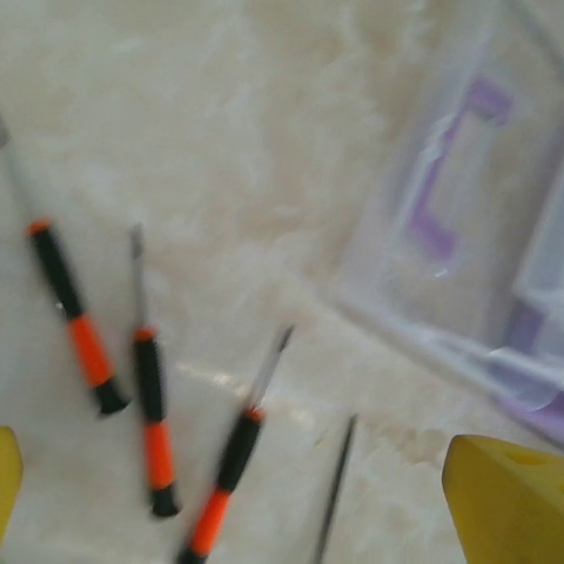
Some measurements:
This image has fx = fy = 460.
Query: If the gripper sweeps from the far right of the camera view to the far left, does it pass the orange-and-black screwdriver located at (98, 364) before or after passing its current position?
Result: after
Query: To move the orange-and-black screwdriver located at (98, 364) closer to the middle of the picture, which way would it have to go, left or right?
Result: right
